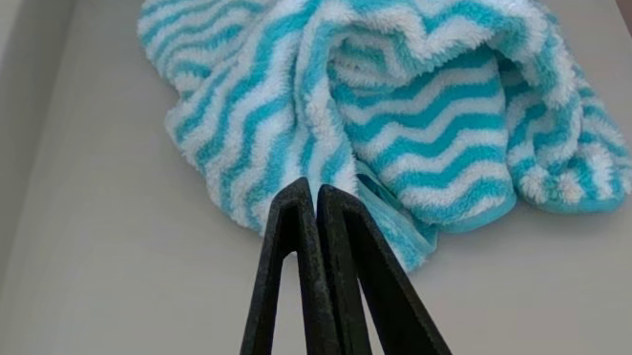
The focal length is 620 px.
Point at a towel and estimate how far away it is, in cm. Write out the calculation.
Location: (372, 73)
Endpoints: (177, 144), (559, 28)
Size in the image = √((559 - 177)² + (144 - 28)²) = 399 px
Physical size ≈ 18.1 cm
Distance = focal length × physical size / size in the image = 620 × 18.1 / 399 = 28.1 cm
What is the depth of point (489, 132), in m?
0.29
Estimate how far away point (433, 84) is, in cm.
29.4
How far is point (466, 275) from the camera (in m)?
0.30
